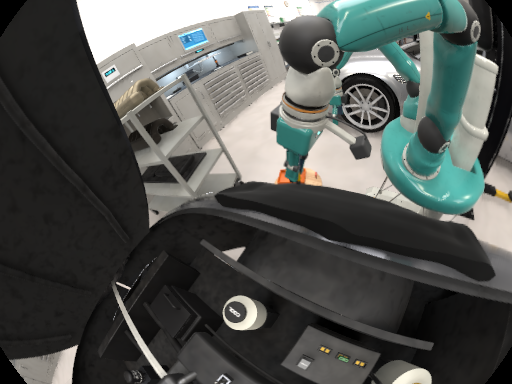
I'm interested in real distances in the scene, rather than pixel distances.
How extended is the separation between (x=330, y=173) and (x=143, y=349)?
1830 millimetres

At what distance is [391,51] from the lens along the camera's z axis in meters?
0.406

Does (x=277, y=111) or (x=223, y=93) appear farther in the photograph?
(x=223, y=93)

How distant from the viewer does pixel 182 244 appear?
3.580 feet

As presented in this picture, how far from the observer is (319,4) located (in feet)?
19.447

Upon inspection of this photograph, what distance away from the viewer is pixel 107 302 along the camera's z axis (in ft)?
2.478

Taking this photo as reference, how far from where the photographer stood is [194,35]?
2140mm

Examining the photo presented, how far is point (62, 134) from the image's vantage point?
26.5cm

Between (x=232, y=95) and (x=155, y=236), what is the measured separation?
2.849 metres

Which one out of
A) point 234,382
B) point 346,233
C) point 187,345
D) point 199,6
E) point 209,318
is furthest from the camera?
point 199,6

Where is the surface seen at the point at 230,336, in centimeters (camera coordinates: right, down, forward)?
(-12.9, 73.3, 70.1)

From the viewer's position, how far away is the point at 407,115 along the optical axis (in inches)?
20.98

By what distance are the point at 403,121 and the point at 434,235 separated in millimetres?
604

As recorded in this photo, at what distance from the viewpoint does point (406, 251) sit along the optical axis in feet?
0.718

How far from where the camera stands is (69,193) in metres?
0.364

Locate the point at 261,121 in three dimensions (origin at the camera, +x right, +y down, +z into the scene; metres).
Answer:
(0.087, -1.112, 2.694)

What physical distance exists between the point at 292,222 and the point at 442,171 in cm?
58.9

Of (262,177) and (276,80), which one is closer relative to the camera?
(262,177)

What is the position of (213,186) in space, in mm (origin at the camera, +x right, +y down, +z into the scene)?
(-406, -53, 1687)

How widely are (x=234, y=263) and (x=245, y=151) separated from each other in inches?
74.95

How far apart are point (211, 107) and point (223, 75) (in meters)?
0.658

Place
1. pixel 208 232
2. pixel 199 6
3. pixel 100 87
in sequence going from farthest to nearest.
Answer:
pixel 199 6 → pixel 208 232 → pixel 100 87

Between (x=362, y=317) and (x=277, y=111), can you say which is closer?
(x=277, y=111)
